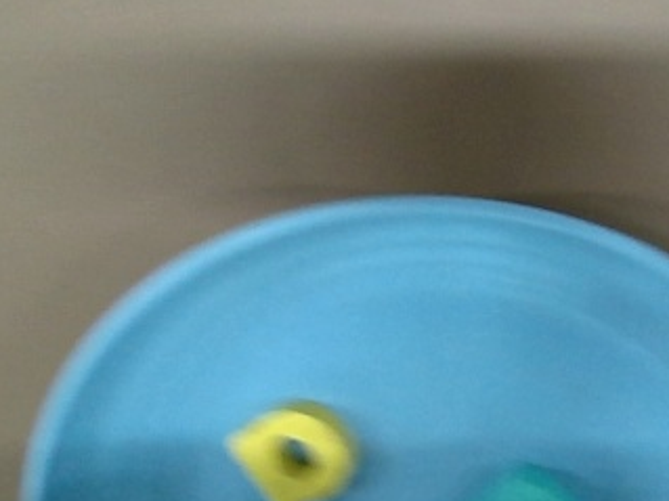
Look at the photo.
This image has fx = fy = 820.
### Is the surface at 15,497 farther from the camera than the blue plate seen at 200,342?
yes

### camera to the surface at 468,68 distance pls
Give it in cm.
17.2cm

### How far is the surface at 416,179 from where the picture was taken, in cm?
18.1cm

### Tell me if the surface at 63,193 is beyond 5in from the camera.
yes

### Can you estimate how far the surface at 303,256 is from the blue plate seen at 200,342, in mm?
34mm

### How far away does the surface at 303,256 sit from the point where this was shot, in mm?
173mm

